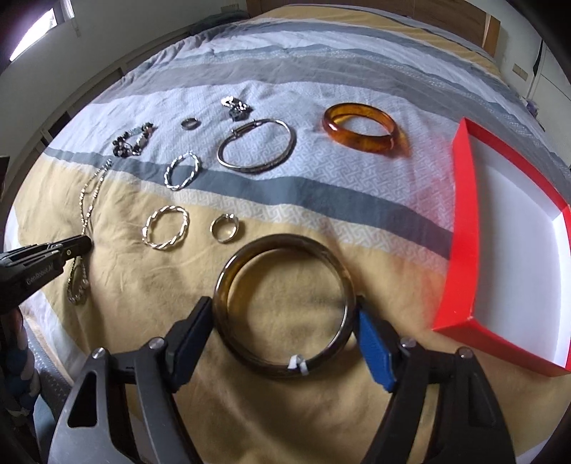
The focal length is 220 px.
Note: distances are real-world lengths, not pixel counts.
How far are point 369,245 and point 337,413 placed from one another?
97mm

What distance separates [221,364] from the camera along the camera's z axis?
0.331ft

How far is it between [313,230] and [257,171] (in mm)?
70

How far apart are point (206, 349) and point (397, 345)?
3.77 inches

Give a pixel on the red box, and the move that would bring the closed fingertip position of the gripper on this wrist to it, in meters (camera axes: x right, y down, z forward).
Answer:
(464, 228), offset (0.114, -0.044, -0.026)

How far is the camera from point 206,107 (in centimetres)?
23.0

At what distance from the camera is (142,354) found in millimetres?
62

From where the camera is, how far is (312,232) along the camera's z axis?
130 millimetres

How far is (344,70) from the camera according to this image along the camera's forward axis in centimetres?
25.4

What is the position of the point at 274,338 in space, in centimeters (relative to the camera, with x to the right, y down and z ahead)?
(-0.4, 5.0, 10.4)

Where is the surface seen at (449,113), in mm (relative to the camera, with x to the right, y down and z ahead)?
(234, -178, 200)

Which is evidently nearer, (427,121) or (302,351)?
(302,351)

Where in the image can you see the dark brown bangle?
(285,308)

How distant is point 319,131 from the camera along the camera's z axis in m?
0.180

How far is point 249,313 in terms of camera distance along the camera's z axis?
0.112 metres

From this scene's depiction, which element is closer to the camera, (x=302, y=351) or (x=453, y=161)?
(x=302, y=351)

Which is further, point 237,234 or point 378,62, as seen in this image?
point 378,62

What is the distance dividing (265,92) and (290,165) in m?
0.152

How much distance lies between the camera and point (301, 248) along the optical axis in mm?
119
